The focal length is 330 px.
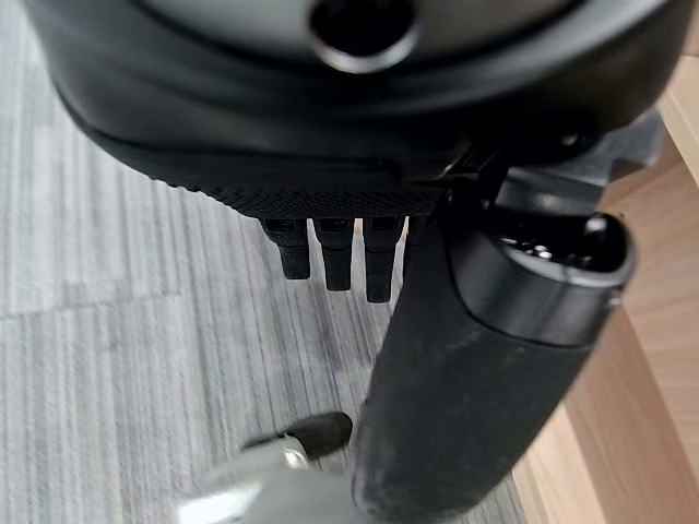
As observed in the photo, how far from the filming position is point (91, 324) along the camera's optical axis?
1.752 feet

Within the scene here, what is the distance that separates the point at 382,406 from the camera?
0.276 ft

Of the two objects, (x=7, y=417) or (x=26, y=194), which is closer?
(x=7, y=417)

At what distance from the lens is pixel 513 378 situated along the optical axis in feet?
0.203

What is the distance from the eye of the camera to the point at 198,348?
55.4cm

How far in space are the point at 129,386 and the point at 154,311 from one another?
0.121 m

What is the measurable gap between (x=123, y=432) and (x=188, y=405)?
9.3cm

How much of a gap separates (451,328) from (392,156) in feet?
0.105

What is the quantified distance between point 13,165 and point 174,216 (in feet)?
0.979

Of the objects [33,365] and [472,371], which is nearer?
[472,371]

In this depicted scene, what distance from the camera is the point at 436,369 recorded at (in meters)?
0.067

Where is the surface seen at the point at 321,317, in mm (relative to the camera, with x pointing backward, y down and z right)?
(-608, 77, -81)

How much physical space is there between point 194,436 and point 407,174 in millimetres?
596

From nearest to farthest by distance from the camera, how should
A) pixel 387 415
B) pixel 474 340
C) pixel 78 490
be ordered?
pixel 474 340, pixel 387 415, pixel 78 490

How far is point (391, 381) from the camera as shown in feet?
0.260

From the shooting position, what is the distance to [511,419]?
2.67 inches

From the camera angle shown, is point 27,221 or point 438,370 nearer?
point 438,370

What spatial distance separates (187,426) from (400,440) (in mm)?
556

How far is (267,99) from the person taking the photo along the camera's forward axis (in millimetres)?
46

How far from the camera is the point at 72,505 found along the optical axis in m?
0.464

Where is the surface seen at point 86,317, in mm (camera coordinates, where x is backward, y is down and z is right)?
(-537, 68, -450)

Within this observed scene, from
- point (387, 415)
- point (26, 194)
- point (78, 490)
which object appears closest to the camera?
point (387, 415)

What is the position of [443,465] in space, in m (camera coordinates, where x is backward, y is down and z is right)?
(-0.078, 0.045, 0.018)
